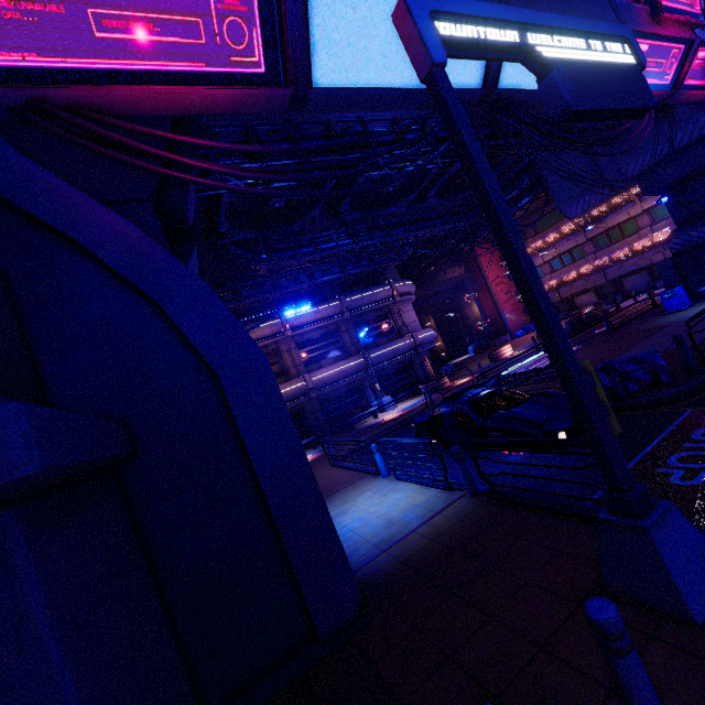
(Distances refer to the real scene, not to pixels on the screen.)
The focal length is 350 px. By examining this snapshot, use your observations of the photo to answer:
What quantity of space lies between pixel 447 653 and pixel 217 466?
12.2 ft

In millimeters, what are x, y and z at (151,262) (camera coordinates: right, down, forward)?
(-2941, -1313, 5156)

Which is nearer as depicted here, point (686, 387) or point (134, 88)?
point (134, 88)

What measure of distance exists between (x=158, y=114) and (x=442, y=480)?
9484 millimetres

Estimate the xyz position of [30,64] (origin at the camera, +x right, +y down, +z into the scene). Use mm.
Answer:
(-4131, -3693, 4520)

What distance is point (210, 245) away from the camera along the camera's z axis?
17.3 metres

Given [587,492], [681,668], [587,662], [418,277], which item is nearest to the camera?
[681,668]

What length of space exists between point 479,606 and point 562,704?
4.77 ft

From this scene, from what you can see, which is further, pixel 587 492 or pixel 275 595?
pixel 587 492

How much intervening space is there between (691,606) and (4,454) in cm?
553

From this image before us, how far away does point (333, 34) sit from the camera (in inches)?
243

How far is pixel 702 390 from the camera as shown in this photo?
8430 mm

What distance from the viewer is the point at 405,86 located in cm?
734

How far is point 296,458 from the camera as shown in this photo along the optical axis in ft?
17.9

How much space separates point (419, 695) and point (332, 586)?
1.78 m

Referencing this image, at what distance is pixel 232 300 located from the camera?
848 inches

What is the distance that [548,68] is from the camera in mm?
5086

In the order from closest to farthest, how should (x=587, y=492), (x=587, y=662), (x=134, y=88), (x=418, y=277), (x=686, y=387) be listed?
1. (x=587, y=662)
2. (x=134, y=88)
3. (x=587, y=492)
4. (x=686, y=387)
5. (x=418, y=277)

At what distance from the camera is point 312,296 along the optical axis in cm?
2744

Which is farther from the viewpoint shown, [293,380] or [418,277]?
[418,277]

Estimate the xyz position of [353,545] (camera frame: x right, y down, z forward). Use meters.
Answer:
(0.01, 4.11, 7.49)

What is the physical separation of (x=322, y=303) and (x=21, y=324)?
72.1 ft

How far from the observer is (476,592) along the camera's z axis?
475 cm
